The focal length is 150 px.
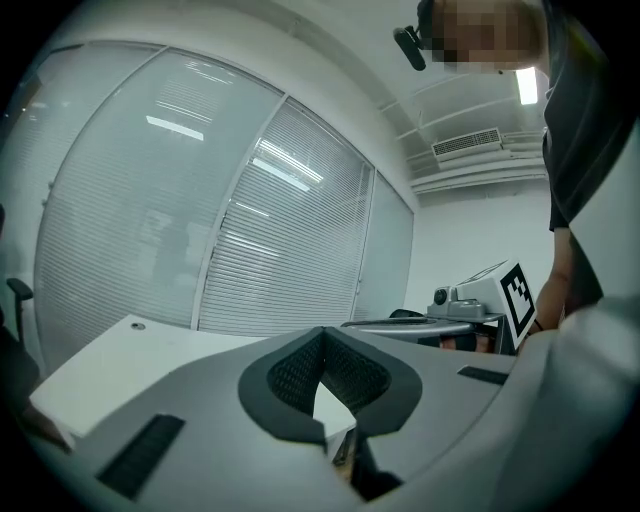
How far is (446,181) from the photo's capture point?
5.120ft

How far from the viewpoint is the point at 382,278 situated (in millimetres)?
1414

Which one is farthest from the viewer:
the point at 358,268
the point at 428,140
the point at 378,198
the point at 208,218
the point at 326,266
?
the point at 428,140

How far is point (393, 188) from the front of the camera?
1.583 m

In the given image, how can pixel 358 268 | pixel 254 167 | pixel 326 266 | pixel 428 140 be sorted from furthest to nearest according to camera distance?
pixel 428 140
pixel 358 268
pixel 326 266
pixel 254 167

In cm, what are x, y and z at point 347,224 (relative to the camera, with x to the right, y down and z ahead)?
(20.4, -24.3, 113.5)

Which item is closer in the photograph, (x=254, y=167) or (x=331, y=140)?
(x=254, y=167)

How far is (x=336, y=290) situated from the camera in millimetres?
1069

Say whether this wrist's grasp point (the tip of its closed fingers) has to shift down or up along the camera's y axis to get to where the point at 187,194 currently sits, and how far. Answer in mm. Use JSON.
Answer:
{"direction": "up", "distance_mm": 337}

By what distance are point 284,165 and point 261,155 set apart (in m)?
0.149

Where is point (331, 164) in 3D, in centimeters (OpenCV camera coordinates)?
(8.1, -69.7, 104.3)

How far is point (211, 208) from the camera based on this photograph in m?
0.605

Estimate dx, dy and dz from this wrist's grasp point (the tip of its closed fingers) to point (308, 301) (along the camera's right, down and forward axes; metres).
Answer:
(-0.087, 0.237, 0.824)

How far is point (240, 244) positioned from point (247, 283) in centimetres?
20.2

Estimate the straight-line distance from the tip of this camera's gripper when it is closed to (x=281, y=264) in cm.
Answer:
75.8

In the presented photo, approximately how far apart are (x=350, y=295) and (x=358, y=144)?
4.542 feet

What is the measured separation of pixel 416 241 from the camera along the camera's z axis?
1902 millimetres

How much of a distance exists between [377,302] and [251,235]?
4.058 ft

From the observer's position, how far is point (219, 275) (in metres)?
0.644

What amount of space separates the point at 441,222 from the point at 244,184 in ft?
7.656

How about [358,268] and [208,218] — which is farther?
[358,268]

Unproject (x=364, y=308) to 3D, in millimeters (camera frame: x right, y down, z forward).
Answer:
(380, 460, 1250)

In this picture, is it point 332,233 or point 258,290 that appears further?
point 332,233

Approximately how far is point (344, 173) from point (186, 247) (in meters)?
1.164

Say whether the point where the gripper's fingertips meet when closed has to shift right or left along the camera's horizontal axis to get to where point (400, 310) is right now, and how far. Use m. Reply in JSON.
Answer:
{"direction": "right", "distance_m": 0.672}

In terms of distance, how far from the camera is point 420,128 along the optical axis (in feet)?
4.128

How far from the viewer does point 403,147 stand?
73.93 inches
